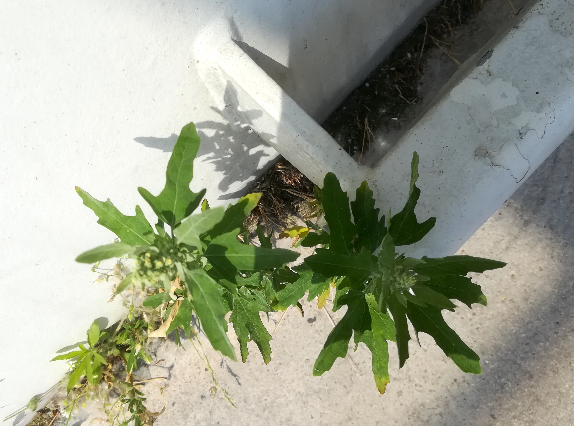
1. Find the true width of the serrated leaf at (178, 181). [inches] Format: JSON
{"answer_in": 1.8}
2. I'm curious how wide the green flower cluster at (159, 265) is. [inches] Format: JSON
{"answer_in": 1.1}
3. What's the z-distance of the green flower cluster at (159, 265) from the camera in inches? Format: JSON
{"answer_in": 10.1}
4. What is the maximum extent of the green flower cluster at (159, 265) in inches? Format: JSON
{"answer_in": 1.6}
